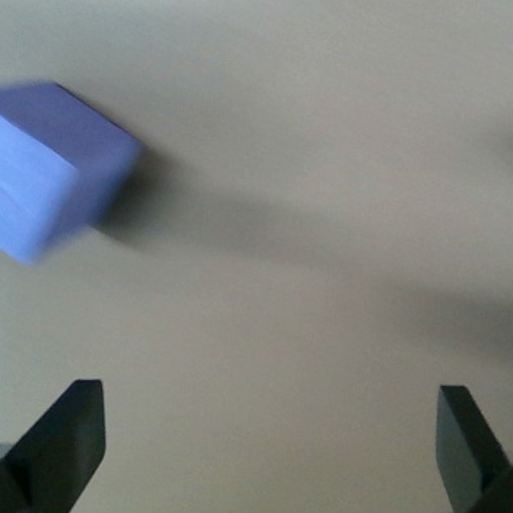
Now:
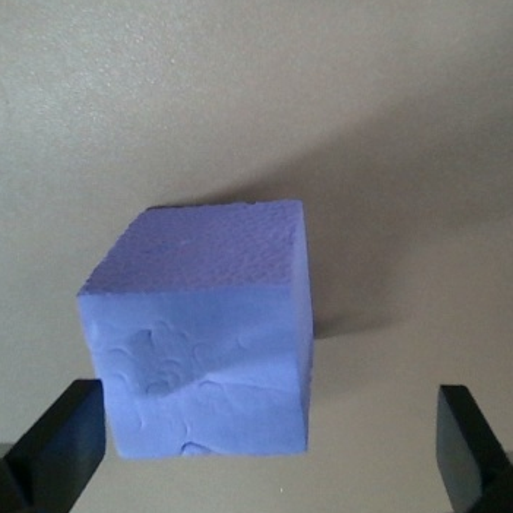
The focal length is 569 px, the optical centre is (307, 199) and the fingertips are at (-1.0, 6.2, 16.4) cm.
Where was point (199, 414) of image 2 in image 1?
out of view
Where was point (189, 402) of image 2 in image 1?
out of view
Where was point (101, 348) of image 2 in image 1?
out of view
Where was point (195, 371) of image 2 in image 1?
out of view
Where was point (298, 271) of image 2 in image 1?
[97, 172]
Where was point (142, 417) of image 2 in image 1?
out of view
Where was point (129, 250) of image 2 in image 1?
[17, 93]
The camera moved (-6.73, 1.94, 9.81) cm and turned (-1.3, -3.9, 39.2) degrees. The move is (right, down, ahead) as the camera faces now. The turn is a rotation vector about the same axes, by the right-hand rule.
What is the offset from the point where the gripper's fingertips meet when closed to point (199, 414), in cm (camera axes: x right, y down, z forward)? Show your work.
In image 1: out of view, so can't triangulate
Depth by eye ≈ 16.3 cm
Right of the camera = (x - centre x) × depth / focal length = (199 - 307) × 16.3 / 569 = -3.1 cm
Down from the camera = (y - centre y) × depth / focal length = (414 - 199) × 16.3 / 569 = 6.2 cm
From the fingertips = (right, down, depth) - fingertips = (-3.1, 6.2, 16.3) - (-1.0, 6.2, 16.4) = (-2.1, 0.0, -0.1) cm
Between the fingers? maybe
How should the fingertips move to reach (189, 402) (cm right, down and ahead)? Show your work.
In image 1: out of view, so can't triangulate
Depth by eye ≈ 16.1 cm
Right of the camera = (x - centre x) × depth / focal length = (189 - 307) × 16.1 / 569 = -3.3 cm
Down from the camera = (y - centre y) × depth / focal length = (402 - 199) × 16.1 / 569 = 5.7 cm
From the fingertips = (right, down, depth) - fingertips = (-3.3, 5.7, 16.1) - (-1.0, 6.2, 16.4) = (-2.3, -0.5, -0.3) cm
Between the fingers? maybe
